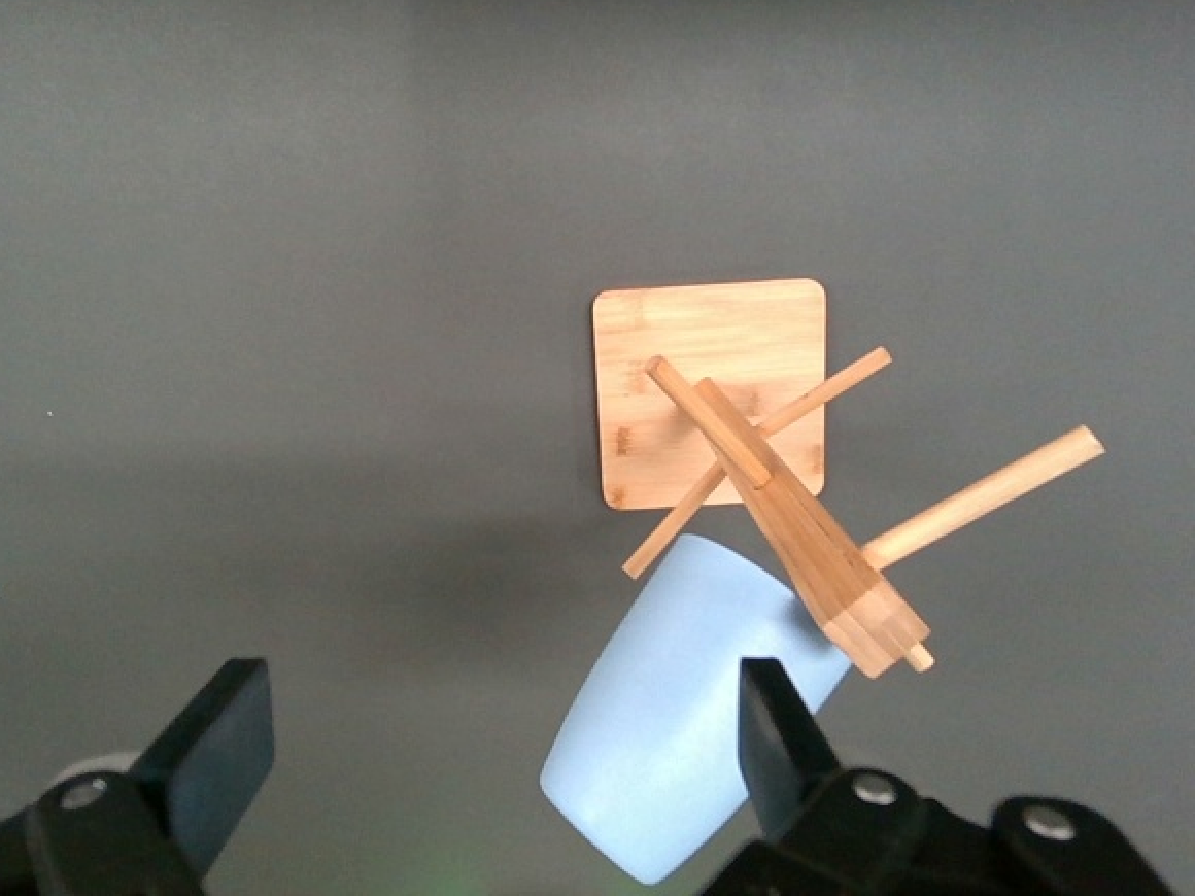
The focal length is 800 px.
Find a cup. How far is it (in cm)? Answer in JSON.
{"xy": [685, 734], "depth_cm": 26.6}
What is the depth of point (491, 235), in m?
0.559
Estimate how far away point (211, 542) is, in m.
0.615
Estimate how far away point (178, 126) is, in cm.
54.8
